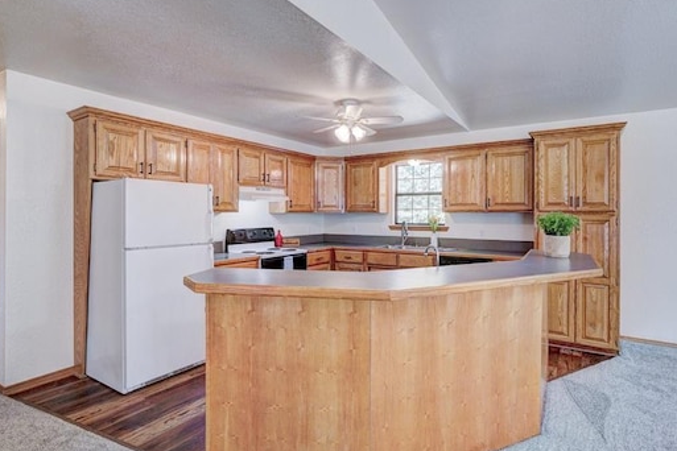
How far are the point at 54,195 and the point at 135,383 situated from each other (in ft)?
5.42

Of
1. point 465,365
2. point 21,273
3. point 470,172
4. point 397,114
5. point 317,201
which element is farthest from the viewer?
point 317,201

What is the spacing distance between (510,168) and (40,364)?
4.90m

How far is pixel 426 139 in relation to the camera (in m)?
5.33

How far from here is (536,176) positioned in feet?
13.8

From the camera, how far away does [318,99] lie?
11.7ft

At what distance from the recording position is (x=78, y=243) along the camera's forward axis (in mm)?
3367

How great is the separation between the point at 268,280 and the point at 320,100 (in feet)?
7.25

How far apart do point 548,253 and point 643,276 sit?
7.15 ft

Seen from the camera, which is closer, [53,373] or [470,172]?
[53,373]

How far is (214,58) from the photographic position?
8.88 ft

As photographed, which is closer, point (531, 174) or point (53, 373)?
point (53, 373)

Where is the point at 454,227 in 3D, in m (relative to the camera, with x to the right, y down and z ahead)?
(1.56, 0.02, 5.21)

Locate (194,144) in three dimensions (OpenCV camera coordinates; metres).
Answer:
(-1.45, -0.82, 4.01)

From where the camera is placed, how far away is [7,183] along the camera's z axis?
305 cm

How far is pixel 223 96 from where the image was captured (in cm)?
361

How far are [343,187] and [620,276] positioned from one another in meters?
3.57

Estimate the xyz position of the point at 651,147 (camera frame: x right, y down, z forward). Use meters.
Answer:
(3.30, -0.83, 4.03)

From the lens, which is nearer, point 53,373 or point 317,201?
point 53,373

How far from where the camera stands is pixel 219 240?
4701mm

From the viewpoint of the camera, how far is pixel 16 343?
311 centimetres

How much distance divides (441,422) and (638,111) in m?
3.99

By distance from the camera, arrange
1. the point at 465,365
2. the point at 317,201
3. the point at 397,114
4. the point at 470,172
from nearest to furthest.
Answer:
the point at 465,365, the point at 397,114, the point at 470,172, the point at 317,201
